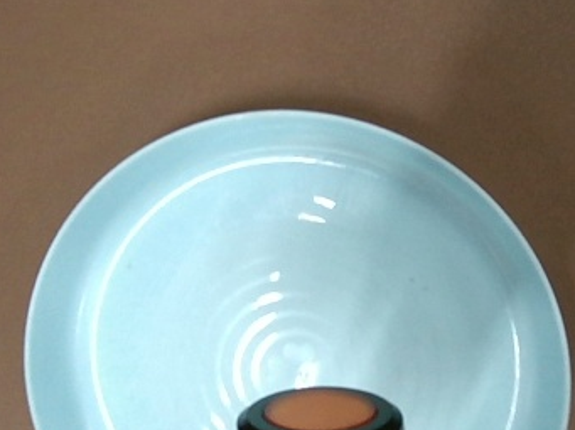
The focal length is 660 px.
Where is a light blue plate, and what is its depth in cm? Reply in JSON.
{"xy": [267, 253], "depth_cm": 22.3}
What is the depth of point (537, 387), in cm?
22.0
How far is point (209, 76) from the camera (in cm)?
21.9
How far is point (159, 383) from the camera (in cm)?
23.6
